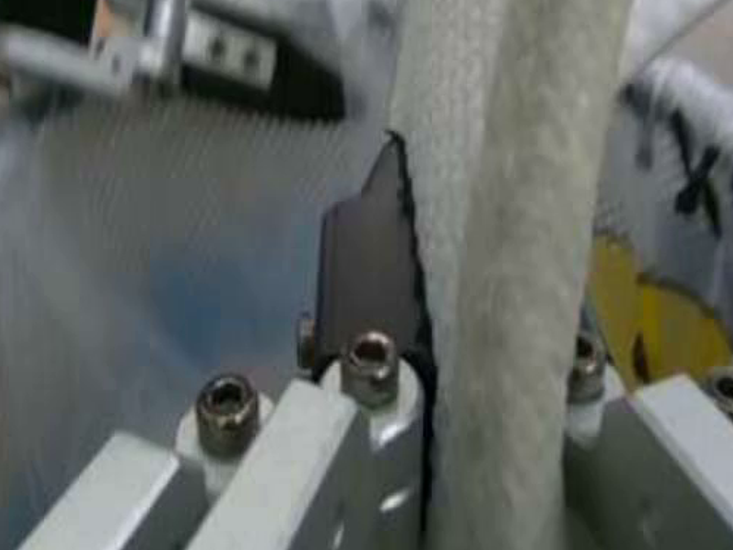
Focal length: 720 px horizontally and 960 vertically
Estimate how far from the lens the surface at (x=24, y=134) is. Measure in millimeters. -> About 171 mm.
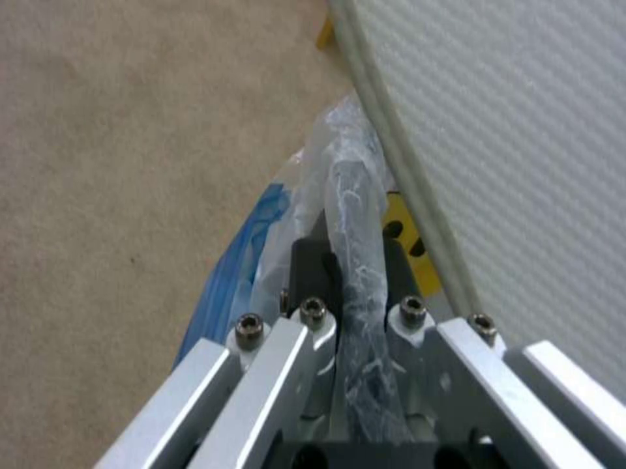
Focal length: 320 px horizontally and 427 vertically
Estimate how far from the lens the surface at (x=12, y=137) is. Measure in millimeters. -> About 470 mm.
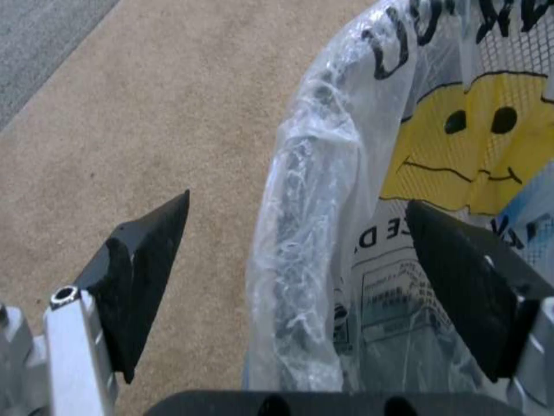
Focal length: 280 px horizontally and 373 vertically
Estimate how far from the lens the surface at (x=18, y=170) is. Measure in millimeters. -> About 412 mm.
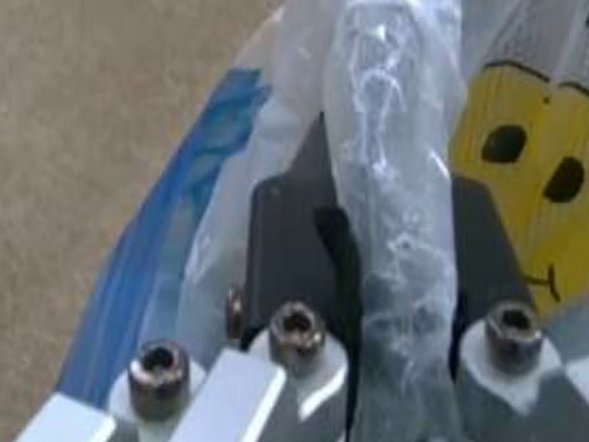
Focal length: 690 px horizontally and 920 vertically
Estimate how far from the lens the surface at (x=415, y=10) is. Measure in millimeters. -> About 113 mm.
